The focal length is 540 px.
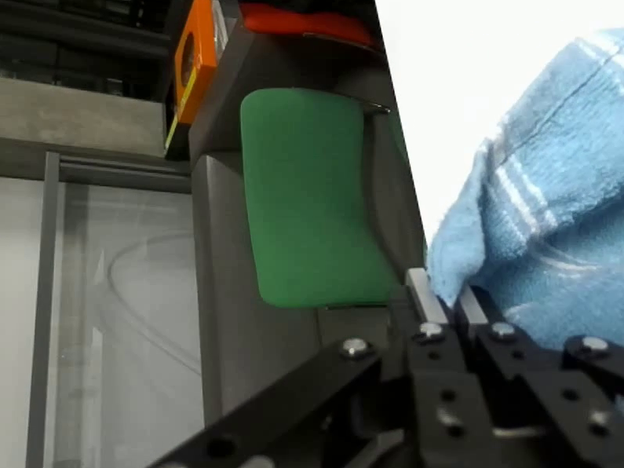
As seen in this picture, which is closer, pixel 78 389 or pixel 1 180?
pixel 78 389

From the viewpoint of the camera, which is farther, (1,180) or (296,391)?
(1,180)

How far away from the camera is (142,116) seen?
2.191 m

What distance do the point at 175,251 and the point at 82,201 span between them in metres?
0.405

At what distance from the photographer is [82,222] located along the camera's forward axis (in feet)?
6.915

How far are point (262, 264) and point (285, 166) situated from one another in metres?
0.210

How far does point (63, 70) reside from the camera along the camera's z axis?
5.032 metres

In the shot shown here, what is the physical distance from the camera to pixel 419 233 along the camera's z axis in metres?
1.080

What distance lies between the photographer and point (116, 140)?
2.092m

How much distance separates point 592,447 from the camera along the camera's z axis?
80 millimetres

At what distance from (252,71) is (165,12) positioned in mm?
4289

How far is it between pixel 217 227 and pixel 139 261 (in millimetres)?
662

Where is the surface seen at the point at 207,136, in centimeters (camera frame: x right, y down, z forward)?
(-31.8, -29.9, 166.0)

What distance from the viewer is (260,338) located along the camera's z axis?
4.918 ft

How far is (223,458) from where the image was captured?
93 mm

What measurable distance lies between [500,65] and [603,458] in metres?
0.478

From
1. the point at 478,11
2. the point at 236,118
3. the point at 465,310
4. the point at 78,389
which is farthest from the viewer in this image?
the point at 78,389

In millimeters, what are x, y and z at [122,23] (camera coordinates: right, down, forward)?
(-1744, -1949, 5058)

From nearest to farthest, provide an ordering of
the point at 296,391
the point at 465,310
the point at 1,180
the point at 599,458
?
the point at 599,458 < the point at 296,391 < the point at 465,310 < the point at 1,180

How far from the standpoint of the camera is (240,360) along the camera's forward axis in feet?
4.845

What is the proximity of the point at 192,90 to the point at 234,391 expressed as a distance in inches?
38.27

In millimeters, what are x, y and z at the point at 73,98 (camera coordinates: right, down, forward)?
(-910, -518, 2095)

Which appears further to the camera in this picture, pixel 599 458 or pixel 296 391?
pixel 296 391
